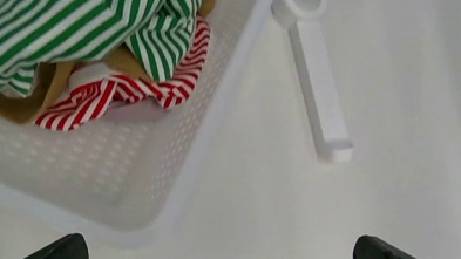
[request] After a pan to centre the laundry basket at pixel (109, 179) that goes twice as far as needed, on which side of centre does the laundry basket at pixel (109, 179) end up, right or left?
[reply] right
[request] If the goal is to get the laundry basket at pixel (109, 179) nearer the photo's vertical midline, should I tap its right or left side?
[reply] left
